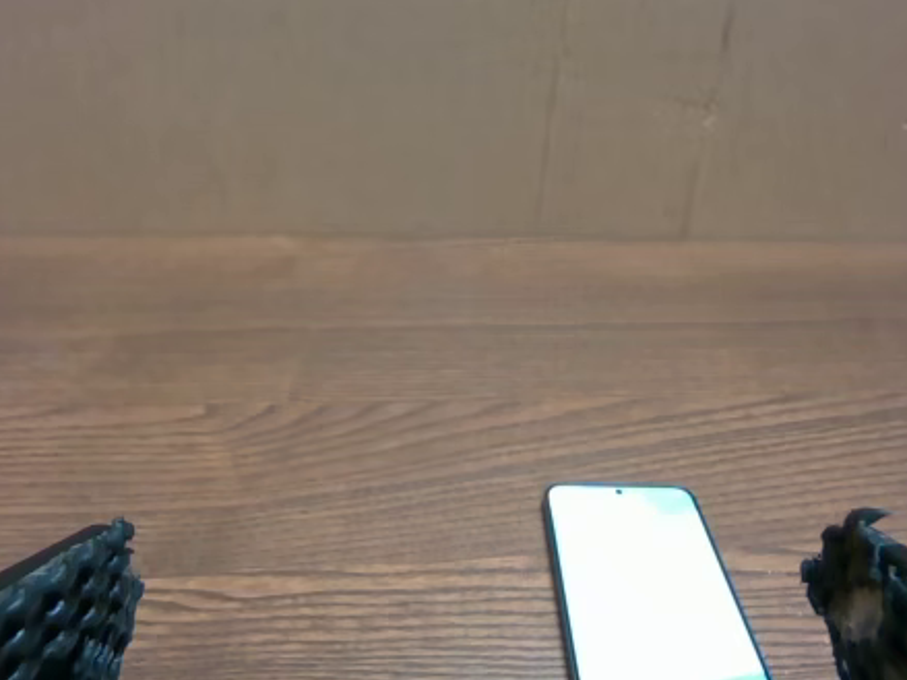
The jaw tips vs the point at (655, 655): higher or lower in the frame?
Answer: higher
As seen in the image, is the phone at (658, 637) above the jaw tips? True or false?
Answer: false
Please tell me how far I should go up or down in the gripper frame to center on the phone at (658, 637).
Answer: down by 16.1 cm
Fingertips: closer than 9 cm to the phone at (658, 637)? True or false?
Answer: false
